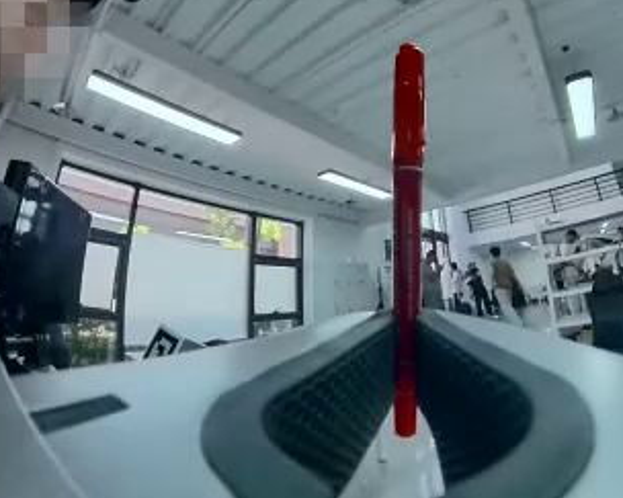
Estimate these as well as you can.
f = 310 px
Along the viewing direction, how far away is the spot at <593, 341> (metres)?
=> about 2.041 metres
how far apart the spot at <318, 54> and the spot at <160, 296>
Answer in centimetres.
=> about 330.0 centimetres
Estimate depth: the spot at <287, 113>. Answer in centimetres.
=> about 244.6 centimetres
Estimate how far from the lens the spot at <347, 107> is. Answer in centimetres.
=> about 250.2 centimetres
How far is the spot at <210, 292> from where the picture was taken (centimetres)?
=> about 428.6 centimetres
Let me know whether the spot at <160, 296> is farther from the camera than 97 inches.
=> yes
